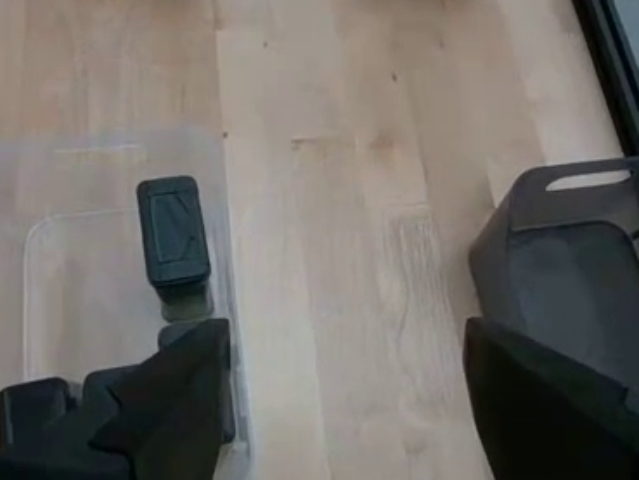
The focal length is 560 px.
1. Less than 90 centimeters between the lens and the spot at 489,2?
Yes
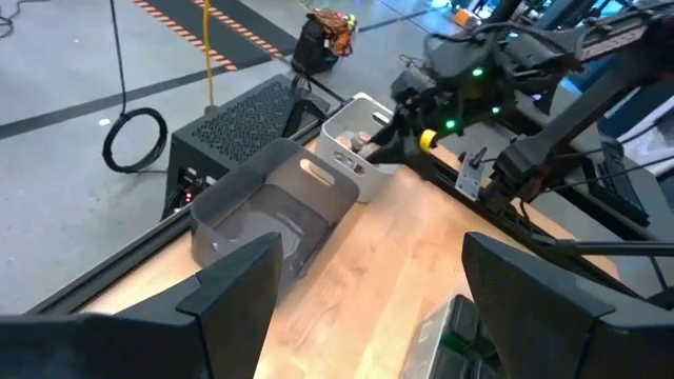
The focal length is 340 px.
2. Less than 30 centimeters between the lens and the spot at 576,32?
No
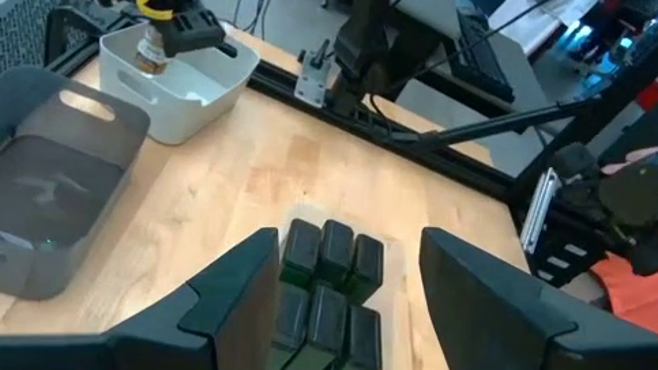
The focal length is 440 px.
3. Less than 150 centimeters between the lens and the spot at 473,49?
Yes
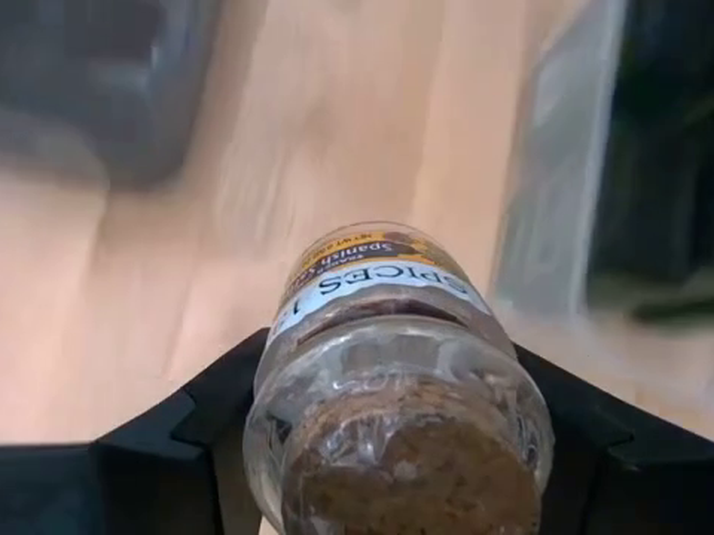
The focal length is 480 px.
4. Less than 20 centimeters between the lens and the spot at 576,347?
No
